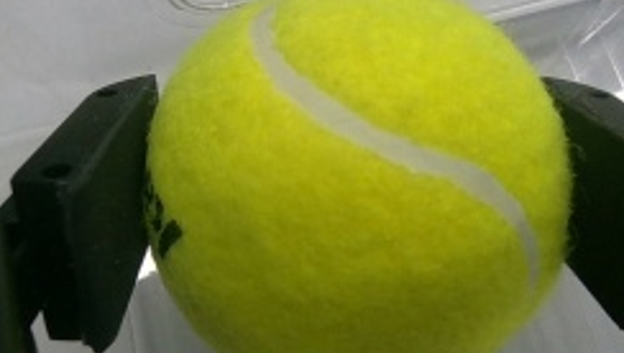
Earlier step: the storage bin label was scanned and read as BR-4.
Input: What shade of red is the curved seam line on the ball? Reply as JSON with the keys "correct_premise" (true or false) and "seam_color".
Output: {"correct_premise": false, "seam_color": "white or light grey"}
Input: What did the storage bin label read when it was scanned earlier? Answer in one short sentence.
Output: The storage bin label read BR-4.
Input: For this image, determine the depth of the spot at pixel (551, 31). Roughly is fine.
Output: 0.14 metres
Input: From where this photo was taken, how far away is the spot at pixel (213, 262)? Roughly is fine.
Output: 0.08 metres
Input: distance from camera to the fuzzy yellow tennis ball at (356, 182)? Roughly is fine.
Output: 0.07 metres
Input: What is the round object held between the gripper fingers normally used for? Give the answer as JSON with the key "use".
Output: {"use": "playing tennis"}
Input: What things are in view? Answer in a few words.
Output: A tennis ball, black gripper fingers, a pale background
